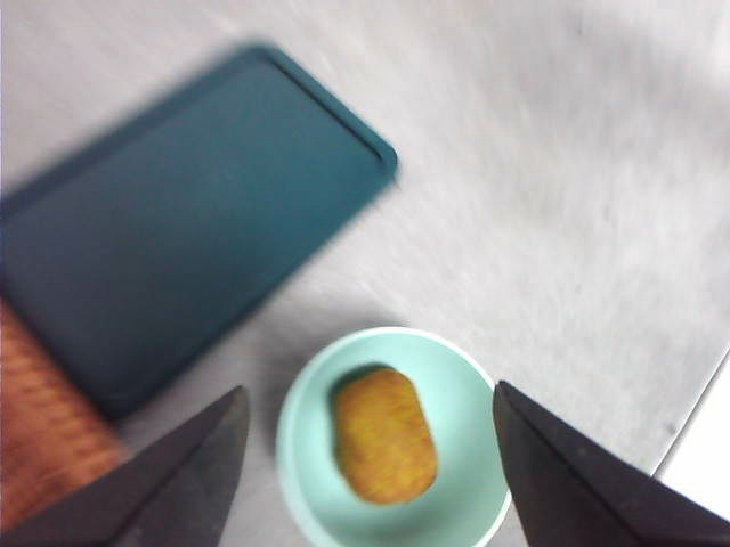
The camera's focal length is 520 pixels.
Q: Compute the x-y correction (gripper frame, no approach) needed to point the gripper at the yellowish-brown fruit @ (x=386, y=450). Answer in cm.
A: right by 0.5; down by 10.9
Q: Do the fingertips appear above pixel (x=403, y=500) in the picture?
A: yes
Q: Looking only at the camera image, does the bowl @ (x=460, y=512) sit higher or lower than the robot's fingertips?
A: lower
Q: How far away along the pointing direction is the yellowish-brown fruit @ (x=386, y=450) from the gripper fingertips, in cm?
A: 11.5
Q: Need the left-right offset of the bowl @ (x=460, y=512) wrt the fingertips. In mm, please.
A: right by 45
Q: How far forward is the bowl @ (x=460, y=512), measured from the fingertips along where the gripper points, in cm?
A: 11.2
